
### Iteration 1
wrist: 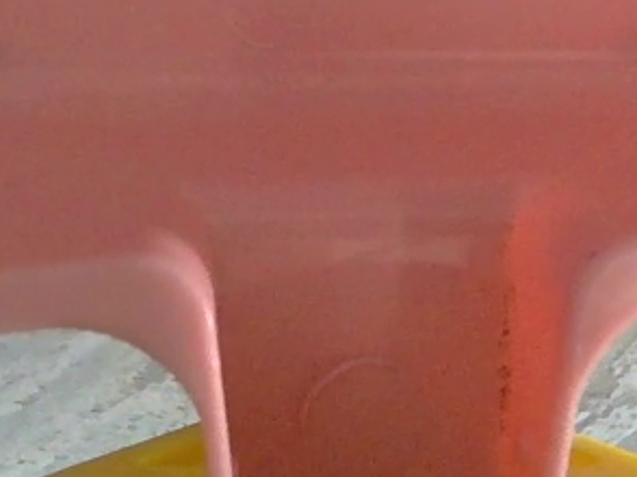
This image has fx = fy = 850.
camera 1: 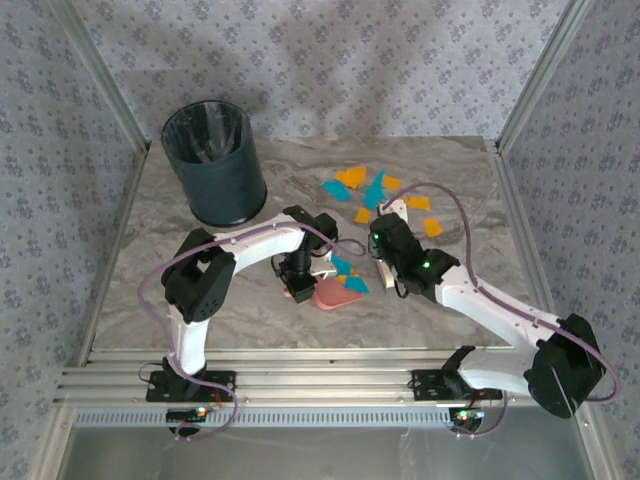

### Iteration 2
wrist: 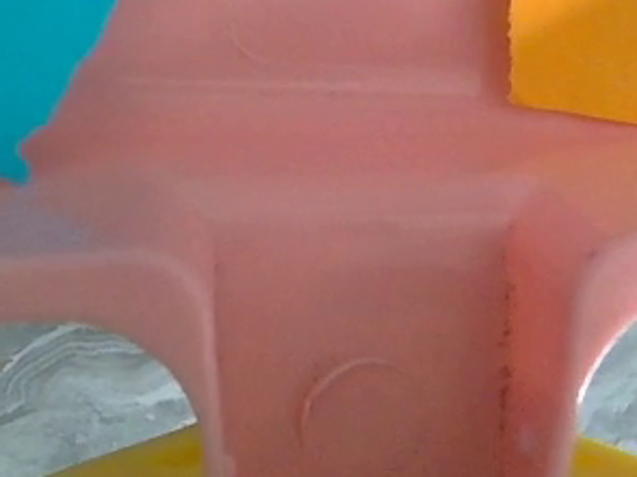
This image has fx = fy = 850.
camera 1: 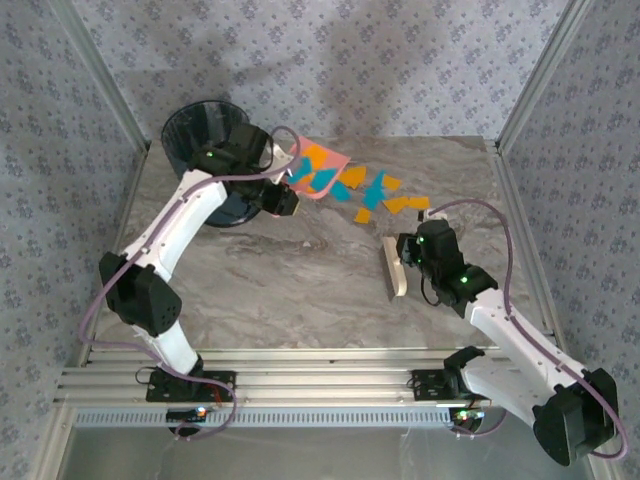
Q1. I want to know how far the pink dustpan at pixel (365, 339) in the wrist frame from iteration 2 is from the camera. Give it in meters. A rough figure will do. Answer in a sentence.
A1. The pink dustpan at pixel (365, 339) in the wrist frame from iteration 2 sits 0.06m from the camera.

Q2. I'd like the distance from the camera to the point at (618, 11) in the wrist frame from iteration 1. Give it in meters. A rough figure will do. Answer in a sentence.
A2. The camera sees the point at (618, 11) in the wrist frame from iteration 1 at a depth of 0.09m.

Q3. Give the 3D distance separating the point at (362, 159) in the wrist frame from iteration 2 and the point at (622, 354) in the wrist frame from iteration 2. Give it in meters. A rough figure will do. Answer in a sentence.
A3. The distance separating the point at (362, 159) in the wrist frame from iteration 2 and the point at (622, 354) in the wrist frame from iteration 2 is roughly 0.32m.

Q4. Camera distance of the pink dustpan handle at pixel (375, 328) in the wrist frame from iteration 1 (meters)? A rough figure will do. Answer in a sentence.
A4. As far as I can tell, the pink dustpan handle at pixel (375, 328) in the wrist frame from iteration 1 is 0.06m from the camera.

